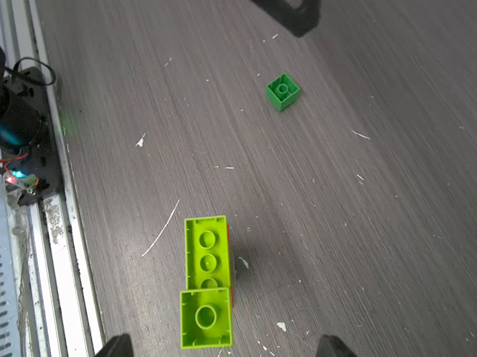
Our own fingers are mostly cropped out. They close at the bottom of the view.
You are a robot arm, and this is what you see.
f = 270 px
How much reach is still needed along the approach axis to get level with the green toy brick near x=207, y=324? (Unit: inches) The green toy brick near x=207, y=324 is 2.2 inches ahead.
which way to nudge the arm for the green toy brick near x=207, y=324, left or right Left.
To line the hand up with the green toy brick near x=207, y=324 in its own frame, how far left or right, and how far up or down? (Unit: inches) Move 0.6 inches to the left and 2.2 inches down.
